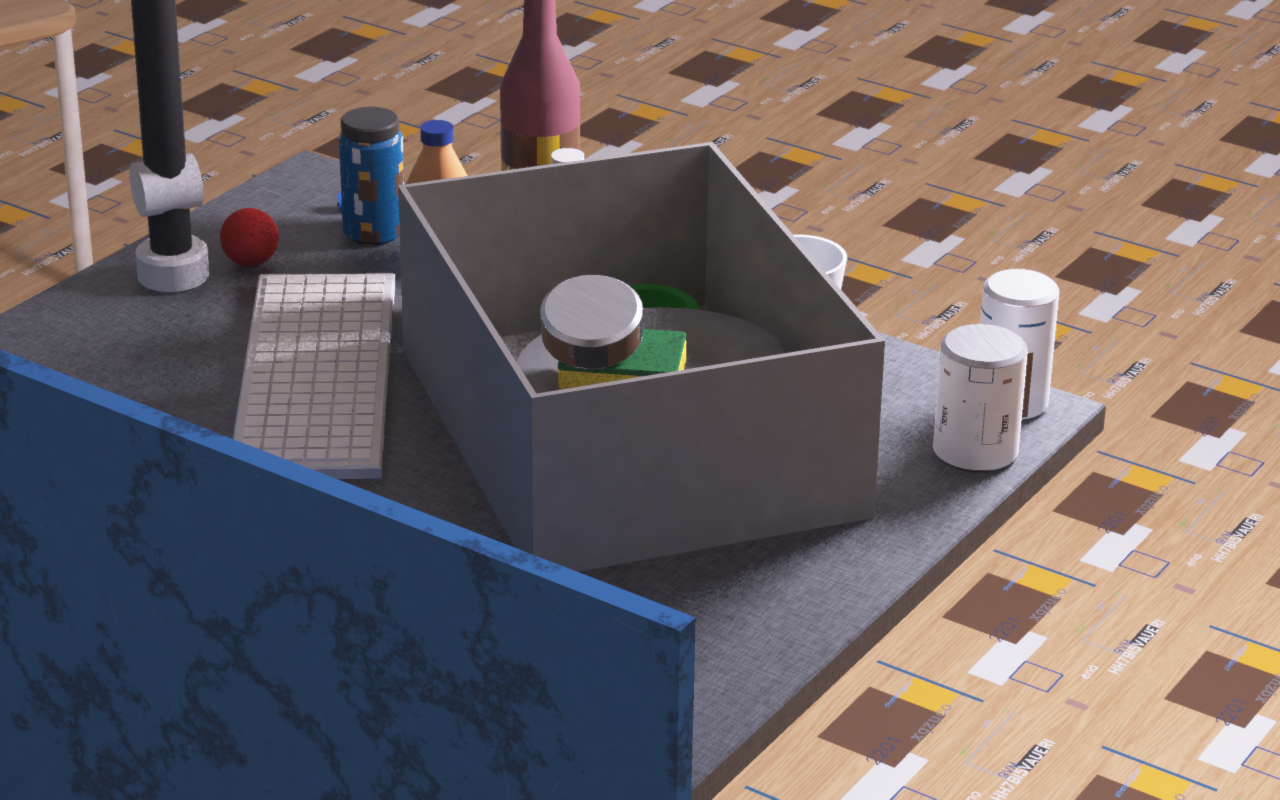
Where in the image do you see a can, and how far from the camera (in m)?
(979, 398), 2.451 m

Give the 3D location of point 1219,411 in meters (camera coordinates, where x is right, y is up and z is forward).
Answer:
(0.837, -0.017, 4.171)

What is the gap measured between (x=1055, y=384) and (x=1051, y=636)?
2.145 ft

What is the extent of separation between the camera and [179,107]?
268.7 centimetres

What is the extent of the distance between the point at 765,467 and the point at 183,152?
0.697 m

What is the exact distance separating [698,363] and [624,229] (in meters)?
0.238

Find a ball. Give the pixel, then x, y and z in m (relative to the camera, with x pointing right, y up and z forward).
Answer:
(249, 237), at (-0.375, 0.156, 2.774)

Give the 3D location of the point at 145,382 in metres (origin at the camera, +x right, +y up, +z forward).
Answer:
(-0.447, 0.016, 2.612)

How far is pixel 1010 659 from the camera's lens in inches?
142.79

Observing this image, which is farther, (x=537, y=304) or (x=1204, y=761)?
(x=1204, y=761)

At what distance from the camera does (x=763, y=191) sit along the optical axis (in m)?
4.782

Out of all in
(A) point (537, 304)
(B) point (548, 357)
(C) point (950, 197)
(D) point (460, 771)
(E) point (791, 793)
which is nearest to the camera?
(D) point (460, 771)

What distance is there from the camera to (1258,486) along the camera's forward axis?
3.993 meters

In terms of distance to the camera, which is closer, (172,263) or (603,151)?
(172,263)

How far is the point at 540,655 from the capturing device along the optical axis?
82.01 inches

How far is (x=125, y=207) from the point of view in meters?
4.703

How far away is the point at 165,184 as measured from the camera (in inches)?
106.67

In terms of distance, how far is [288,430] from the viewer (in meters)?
2.508

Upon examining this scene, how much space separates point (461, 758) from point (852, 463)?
434 mm
